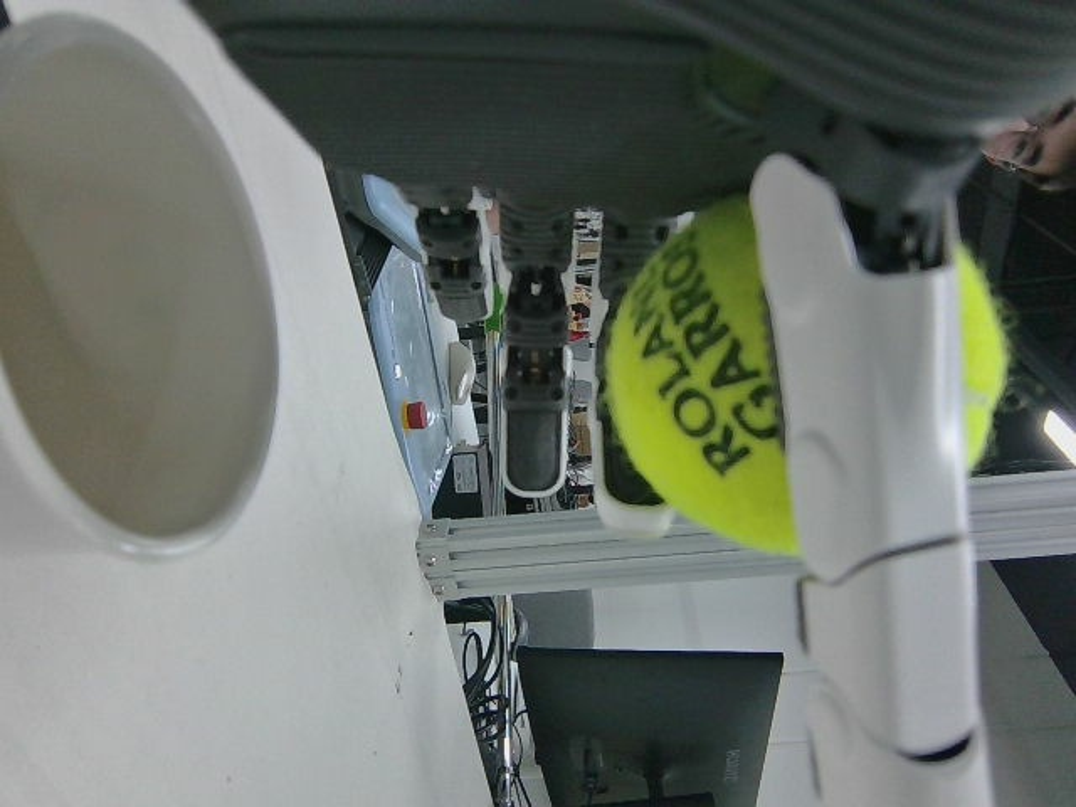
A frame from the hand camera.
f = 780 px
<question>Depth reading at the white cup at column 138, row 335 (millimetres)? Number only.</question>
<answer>206</answer>
